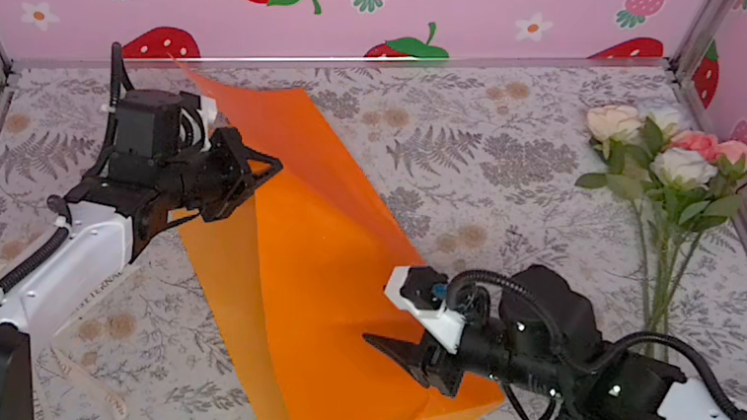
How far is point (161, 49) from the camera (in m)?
1.255
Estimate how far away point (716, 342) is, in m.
0.922
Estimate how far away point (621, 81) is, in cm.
122.8
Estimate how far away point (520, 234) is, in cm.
102.6
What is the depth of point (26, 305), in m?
0.498
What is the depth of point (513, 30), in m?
1.237
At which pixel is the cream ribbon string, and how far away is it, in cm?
(123, 406), 86.1 cm
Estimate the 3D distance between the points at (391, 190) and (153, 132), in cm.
46.8
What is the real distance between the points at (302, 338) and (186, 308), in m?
0.161
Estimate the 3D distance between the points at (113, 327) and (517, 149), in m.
0.654
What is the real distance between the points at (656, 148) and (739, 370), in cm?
33.0
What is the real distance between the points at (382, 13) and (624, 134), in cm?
42.5
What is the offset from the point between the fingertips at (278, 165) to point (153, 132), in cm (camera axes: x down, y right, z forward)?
-3.9, -11.6, -17.1
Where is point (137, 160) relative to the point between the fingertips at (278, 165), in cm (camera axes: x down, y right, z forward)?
-1.2, -13.1, -17.1
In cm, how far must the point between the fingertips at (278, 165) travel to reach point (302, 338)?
23.1
